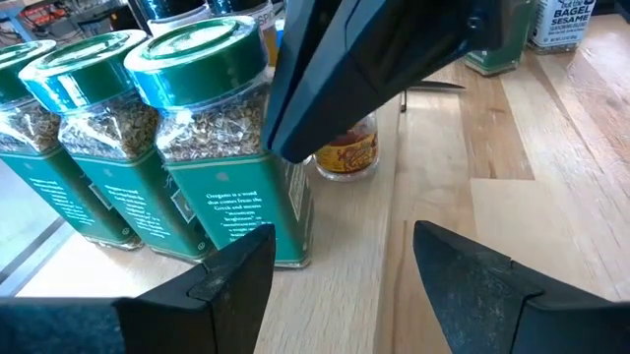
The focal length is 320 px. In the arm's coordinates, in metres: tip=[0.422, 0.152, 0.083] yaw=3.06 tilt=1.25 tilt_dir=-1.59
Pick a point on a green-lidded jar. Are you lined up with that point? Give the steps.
Green-lidded jar: pixel (202, 79)
Going straight down, the gripper lands at: (361, 304)
Error right in the image ~ -0.032 m
Error up in the image ~ 0.015 m
Image right, in the arm's axes = (cos(yaw), sin(yaw)) = (cos(3.06), sin(3.06)) = (-0.997, 0.082)
Image up, in the arm's axes = (-sin(yaw), cos(yaw)) = (-0.082, -0.997)
Move = error right * image right + error up * image up = -0.032 * (-0.997, 0.082) + 0.015 * (-0.082, -0.997) = (0.031, -0.018) m
Goal = tip + move = (0.422, 0.152) + (0.031, -0.018) = (0.453, 0.134) m
Length of the move = sqrt(0.031**2 + (-0.018)**2) = 0.036 m
Lined up (within 0.02 m)? 0.036 >= 0.02, so no
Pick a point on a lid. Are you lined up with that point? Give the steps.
Lid: pixel (18, 54)
Going straight down, the gripper lands at: (361, 304)
Error right in the image ~ -0.126 m
Error up in the image ~ 0.064 m
Image right, in the arm's axes = (cos(yaw), sin(yaw)) = (cos(3.06), sin(3.06)) = (-0.997, 0.082)
Image up, in the arm's axes = (-sin(yaw), cos(yaw)) = (-0.082, -0.997)
Move = error right * image right + error up * image up = -0.126 * (-0.997, 0.082) + 0.064 * (-0.082, -0.997) = (0.120, -0.074) m
Goal = tip + move = (0.422, 0.152) + (0.120, -0.074) = (0.542, 0.078) m
Length of the move = sqrt(0.120**2 + (-0.074)**2) = 0.141 m
Lined up (within 0.02 m)? 0.141 >= 0.02, so no
